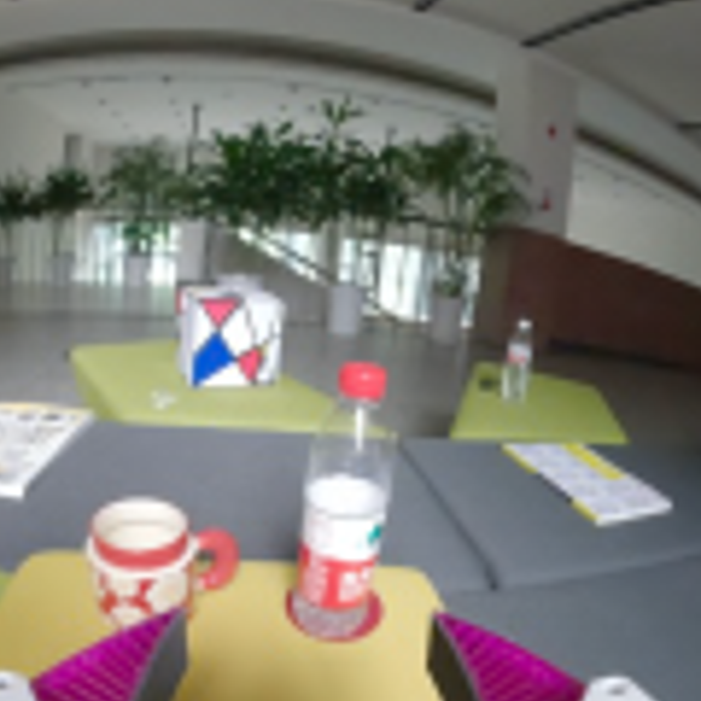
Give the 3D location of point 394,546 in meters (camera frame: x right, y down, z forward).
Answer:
(0.060, 0.253, 0.632)

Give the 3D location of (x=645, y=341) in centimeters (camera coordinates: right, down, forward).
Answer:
(370.8, -23.7, 565.4)

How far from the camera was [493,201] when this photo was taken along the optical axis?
14.286 ft

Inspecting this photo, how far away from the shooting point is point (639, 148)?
19.903 ft

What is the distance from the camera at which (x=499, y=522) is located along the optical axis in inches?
28.75

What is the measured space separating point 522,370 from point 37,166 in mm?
7870

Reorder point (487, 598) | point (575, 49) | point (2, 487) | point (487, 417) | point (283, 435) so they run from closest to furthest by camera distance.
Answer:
1. point (487, 598)
2. point (2, 487)
3. point (283, 435)
4. point (487, 417)
5. point (575, 49)

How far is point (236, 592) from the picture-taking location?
42.9 centimetres

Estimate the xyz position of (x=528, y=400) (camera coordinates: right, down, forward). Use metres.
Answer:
(0.549, 0.139, 1.503)

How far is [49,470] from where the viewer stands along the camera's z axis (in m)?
0.670

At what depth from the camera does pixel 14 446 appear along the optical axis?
0.699 meters

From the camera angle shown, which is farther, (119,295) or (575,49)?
(119,295)

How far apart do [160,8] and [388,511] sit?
16.525 ft

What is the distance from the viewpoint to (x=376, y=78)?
556.5cm

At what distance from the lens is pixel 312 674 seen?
1.124 feet

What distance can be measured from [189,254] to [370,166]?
2445 millimetres

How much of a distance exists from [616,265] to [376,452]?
5.855 meters

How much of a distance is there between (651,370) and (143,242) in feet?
21.019

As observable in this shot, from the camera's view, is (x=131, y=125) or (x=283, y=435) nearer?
(x=283, y=435)

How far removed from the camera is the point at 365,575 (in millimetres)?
374

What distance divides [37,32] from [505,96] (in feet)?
16.041

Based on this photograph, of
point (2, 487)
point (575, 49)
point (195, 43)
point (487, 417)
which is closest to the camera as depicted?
point (2, 487)
